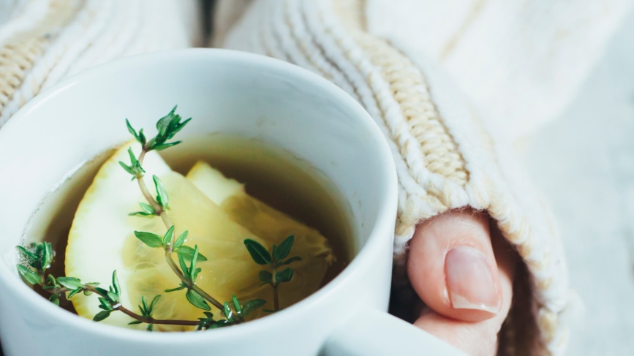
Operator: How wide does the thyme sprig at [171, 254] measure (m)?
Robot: about 0.046 metres
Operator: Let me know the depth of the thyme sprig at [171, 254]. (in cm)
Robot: about 27.6 centimetres
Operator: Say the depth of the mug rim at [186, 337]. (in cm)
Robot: about 23.6 centimetres
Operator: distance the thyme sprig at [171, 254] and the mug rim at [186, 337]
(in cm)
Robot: about 4.4 centimetres
